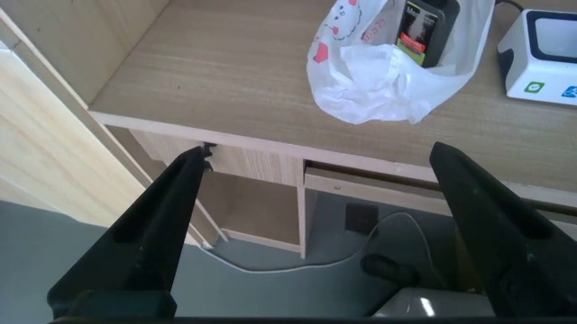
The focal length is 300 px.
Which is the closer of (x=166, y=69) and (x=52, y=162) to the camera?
(x=166, y=69)

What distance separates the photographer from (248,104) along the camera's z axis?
0.394 meters

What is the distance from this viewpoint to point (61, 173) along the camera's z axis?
0.597 m

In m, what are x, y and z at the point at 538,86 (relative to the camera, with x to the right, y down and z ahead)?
(0.317, -0.104, 0.368)

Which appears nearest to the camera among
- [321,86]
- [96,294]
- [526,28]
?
[96,294]

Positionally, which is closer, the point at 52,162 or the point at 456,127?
the point at 456,127

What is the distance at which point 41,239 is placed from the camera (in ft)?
3.371

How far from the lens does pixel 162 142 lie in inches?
17.79

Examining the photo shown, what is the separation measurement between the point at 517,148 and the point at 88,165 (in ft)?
2.183

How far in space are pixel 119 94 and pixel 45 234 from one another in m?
0.944

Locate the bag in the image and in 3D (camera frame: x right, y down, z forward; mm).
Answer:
(388,76), at (91, -83, 264)

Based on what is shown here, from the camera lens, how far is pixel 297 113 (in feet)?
1.256

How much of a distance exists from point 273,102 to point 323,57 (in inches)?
4.07

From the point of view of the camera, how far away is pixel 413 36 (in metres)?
0.384

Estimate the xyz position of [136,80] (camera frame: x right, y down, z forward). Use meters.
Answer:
(-0.221, -0.129, 0.427)

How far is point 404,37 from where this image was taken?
1.297 ft

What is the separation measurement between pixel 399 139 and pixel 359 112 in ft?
0.238

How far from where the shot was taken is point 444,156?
0.117 m
